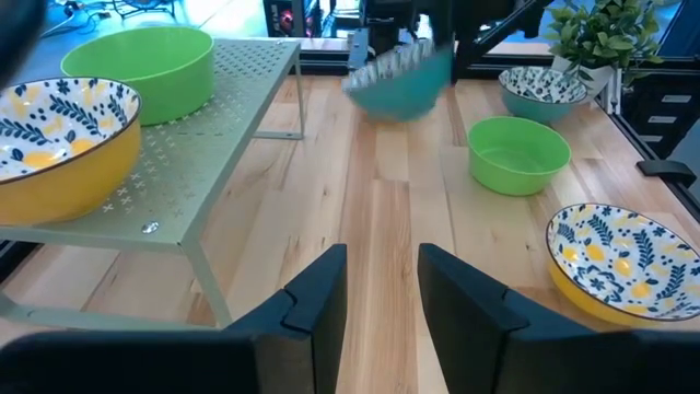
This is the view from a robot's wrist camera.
For the next grasp on the teal-patterned mini bowl near (x=405, y=102), shift left or shift right?

Hmm, right.

If the end effector travels 50 centimeters straight along where it's pointed, does it stop short of the teal-patterned mini bowl near (x=405, y=102)? (Y/N)

N

Exercise: find the lateral displacement from the fingertips to the green bowl near (x=518, y=149). A rough figure will do.

It comes to 21 centimeters to the right.

Tell me the sideways offset of the yellow lemon-patterned mini bowl near (x=623, y=264) relative to the end effector. A rough figure will do.

25 centimeters to the right, roughly.

how far away is the green bowl near (x=518, y=149) from the camera in this shot
A rough figure will do.

47 centimeters or so.

